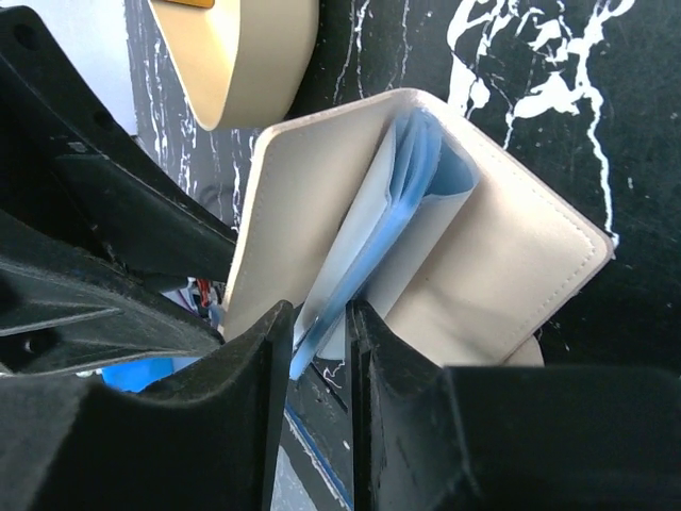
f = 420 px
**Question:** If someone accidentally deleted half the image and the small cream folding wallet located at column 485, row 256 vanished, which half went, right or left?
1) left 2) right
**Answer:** 2

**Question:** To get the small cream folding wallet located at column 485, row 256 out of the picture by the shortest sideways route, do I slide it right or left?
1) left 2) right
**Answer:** 2

